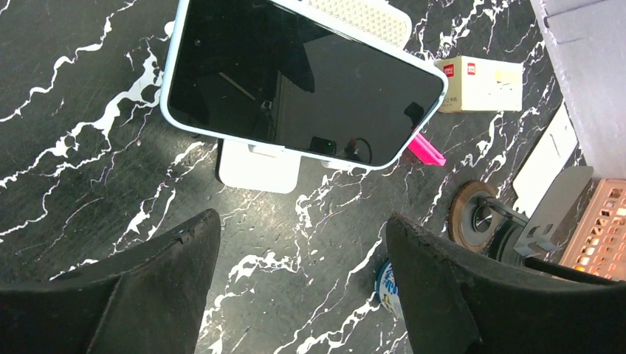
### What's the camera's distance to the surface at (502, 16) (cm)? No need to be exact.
Estimated at 40 cm.

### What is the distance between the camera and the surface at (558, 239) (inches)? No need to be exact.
About 21 in from the camera.

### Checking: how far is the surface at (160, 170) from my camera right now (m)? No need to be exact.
The surface at (160, 170) sits about 0.23 m away.

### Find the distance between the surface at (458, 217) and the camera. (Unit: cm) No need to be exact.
38 cm or so.

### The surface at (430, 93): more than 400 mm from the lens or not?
No.

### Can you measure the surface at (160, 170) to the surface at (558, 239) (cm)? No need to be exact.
Roughly 62 cm in a straight line.

